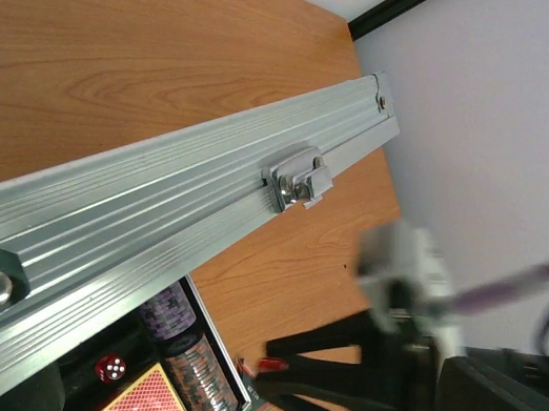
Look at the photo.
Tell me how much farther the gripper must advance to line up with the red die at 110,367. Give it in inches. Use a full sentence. Projected onto the approach axis, the distance from the fingertips to the red die at 110,367 comes to 6.2 inches.
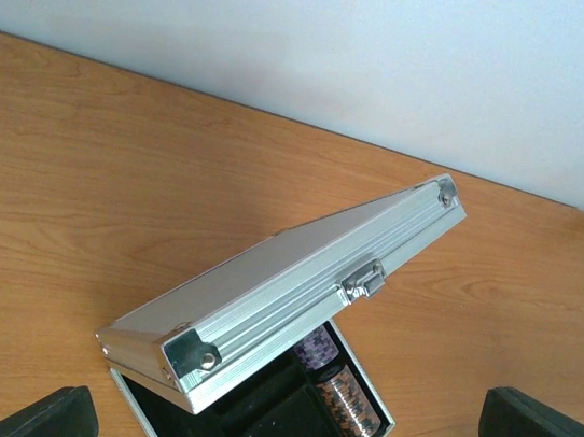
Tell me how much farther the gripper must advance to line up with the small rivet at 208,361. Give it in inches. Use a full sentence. Projected onto the approach axis, the distance from the fingertips to the small rivet at 208,361 comes to 2.4 inches.
